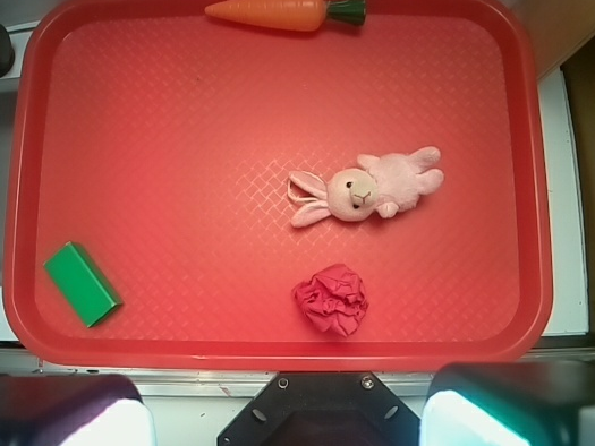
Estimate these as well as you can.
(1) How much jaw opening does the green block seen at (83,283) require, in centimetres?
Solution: 3.4 centimetres
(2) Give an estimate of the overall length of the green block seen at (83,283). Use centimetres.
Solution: 6.2 centimetres
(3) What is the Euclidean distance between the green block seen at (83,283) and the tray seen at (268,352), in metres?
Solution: 0.148 metres
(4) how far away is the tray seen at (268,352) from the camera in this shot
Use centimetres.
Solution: 27.1 centimetres
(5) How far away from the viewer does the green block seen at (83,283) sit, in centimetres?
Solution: 27.7 centimetres
